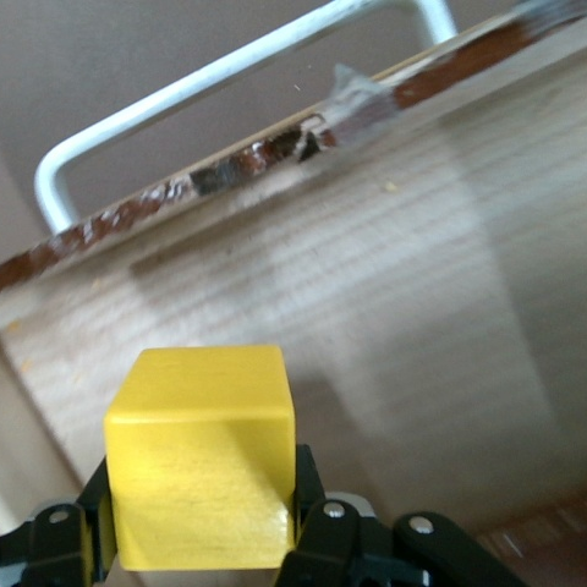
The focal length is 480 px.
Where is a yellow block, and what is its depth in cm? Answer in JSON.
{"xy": [201, 418], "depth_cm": 12.4}
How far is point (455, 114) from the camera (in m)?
0.202
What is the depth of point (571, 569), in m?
0.217
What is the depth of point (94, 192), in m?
0.322
